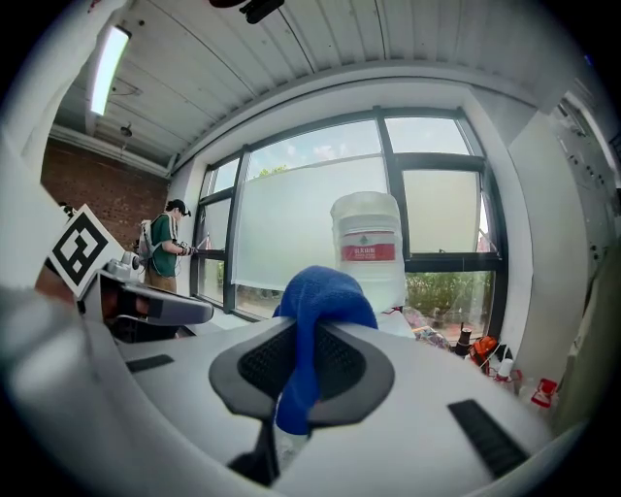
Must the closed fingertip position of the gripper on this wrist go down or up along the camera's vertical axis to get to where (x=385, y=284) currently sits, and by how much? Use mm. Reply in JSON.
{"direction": "down", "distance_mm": 75}

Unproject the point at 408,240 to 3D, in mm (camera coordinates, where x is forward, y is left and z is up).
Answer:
(937, -711, 38)

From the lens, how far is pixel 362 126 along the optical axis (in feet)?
3.995

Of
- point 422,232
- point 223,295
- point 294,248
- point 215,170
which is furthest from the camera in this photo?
point 215,170

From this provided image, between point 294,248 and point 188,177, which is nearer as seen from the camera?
point 294,248

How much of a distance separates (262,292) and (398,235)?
4.714ft

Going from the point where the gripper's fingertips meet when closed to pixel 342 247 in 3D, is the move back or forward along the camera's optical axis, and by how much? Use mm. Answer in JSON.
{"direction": "forward", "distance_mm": 432}

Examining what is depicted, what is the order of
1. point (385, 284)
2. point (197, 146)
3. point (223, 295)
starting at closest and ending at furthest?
point (385, 284), point (223, 295), point (197, 146)

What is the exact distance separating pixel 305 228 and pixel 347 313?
1.241 meters

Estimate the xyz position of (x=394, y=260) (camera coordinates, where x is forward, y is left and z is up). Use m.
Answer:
(0.450, -0.282, -0.050)

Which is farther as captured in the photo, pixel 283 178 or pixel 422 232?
pixel 283 178

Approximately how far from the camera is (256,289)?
1.544 meters

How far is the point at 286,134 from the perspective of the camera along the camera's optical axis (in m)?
1.521

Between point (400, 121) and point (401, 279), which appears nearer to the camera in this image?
point (401, 279)

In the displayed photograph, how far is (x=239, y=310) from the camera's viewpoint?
1.532 metres

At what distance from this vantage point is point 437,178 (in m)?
0.943

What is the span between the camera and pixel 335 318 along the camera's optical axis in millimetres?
99

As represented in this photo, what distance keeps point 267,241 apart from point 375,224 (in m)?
1.210

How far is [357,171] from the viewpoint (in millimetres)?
1191

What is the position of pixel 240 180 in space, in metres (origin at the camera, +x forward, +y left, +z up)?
(1.661, 0.878, 0.826)

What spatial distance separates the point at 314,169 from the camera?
135.6cm

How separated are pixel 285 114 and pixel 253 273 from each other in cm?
177.1

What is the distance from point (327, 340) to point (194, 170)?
2858 millimetres

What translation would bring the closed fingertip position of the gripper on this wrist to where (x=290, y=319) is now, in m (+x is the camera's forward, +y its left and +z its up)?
(-0.008, 0.007, -0.001)

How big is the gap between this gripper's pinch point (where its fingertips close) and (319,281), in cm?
2.9

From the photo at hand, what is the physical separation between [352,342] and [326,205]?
4.177ft

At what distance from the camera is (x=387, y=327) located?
16.41 inches
